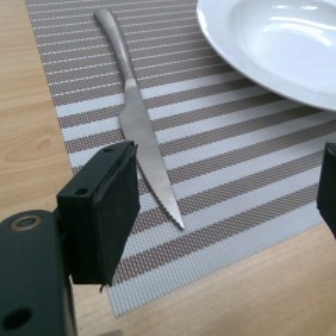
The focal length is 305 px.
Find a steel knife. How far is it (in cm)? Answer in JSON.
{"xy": [137, 119], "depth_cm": 22.0}
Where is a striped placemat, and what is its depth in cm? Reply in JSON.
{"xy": [248, 160], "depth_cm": 21.4}
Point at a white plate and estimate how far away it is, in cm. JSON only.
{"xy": [319, 49], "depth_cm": 29.9}
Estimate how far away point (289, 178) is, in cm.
21.0
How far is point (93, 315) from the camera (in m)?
0.147
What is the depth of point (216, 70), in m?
0.266
